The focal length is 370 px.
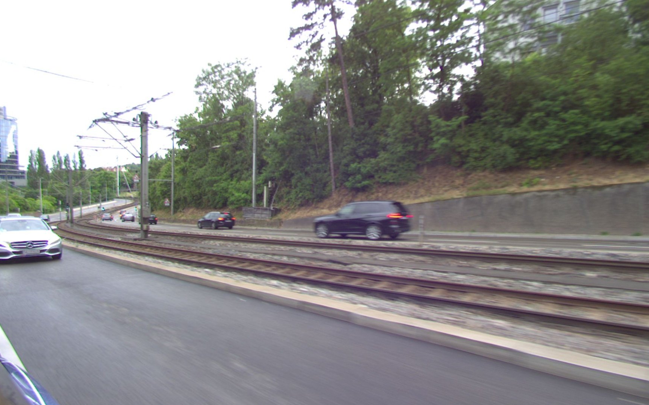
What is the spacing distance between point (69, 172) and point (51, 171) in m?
1.80

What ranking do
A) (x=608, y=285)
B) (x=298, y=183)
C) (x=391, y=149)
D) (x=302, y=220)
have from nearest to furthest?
(x=608, y=285)
(x=391, y=149)
(x=302, y=220)
(x=298, y=183)

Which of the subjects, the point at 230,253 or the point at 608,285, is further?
the point at 230,253

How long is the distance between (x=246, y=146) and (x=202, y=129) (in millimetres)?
7540

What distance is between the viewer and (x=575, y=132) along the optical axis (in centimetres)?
1910

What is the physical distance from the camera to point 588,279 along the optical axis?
23.4ft

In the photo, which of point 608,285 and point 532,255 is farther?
point 532,255

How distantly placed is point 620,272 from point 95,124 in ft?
75.1

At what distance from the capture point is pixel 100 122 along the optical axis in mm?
20067

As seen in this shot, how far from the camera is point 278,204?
33.8 m

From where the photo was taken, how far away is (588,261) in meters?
9.21

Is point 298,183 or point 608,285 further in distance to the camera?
point 298,183

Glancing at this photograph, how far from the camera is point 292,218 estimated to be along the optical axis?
3041cm

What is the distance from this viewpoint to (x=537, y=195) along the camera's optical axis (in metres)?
18.0

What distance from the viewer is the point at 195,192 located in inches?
1795

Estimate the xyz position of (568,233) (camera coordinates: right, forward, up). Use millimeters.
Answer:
(11301, 17100, -1391)

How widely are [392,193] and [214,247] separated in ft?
43.5

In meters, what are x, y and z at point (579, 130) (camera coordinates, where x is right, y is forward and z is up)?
(13.08, 18.99, 3.61)

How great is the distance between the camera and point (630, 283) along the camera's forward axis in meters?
6.71

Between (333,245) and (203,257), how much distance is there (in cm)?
495

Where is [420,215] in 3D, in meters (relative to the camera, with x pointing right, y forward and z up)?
(4.09, 15.77, -0.52)

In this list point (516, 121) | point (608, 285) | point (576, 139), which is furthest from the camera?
point (516, 121)

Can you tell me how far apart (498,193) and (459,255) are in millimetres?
11476
